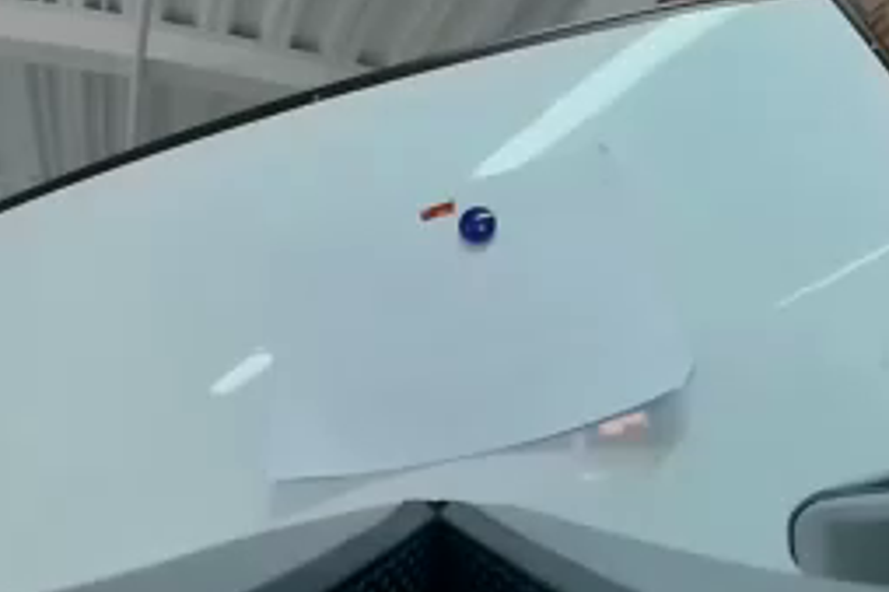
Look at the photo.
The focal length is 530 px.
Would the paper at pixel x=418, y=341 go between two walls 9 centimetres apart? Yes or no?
No
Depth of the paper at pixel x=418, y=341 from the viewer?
Roughly 38.2 centimetres
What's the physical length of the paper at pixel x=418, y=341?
Roughly 29.9 centimetres
